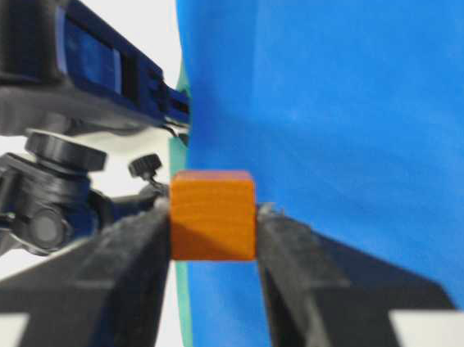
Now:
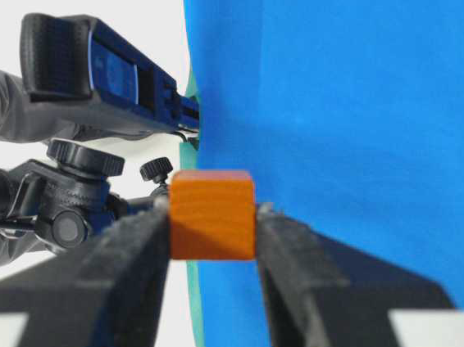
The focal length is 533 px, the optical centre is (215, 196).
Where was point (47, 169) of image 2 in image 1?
[24, 164]
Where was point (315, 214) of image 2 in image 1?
[309, 215]
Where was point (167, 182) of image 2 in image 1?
[156, 179]
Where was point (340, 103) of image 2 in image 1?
[337, 100]
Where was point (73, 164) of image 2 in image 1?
[52, 159]
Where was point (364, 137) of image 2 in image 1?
[361, 136]
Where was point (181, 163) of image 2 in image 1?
[170, 159]
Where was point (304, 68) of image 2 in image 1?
[300, 63]
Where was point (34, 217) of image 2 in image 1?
[10, 214]
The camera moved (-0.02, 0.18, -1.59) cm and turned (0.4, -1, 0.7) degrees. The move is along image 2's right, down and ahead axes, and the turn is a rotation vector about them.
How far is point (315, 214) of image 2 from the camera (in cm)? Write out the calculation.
Match in image 1: (309, 215)
Lens distortion: small
Corrected for the turn = (309, 215) rotated by (-0.4, 1, -0.7) degrees = (319, 218)
Parallax in x = 319 − 315 = 4 px, too small to triangulate
Depth by eye ≈ 41.0 cm
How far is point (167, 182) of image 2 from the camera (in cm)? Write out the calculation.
Match in image 1: (156, 179)
Lens distortion: small
Corrected for the turn = (156, 179) rotated by (-0.4, 1, -0.7) degrees = (165, 183)
Parallax in x = 165 − 167 = -2 px, too small to triangulate
Depth by eye ≈ 46.0 cm
